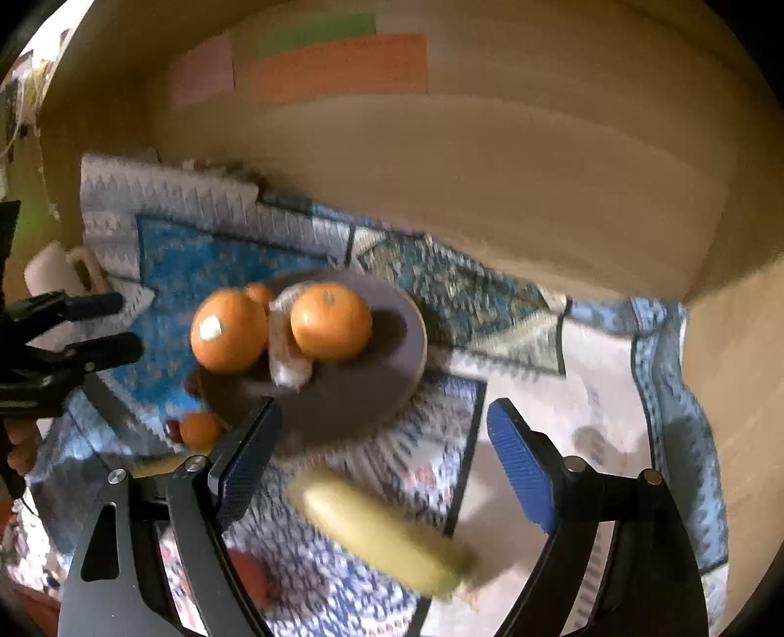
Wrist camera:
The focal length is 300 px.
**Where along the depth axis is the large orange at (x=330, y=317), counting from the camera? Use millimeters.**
~215 millimeters.

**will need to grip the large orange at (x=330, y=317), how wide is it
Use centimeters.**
~6.2 centimeters.

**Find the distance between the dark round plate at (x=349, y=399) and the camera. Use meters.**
~0.214 meters.

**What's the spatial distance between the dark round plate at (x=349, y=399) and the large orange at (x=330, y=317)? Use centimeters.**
~6.1 centimeters.

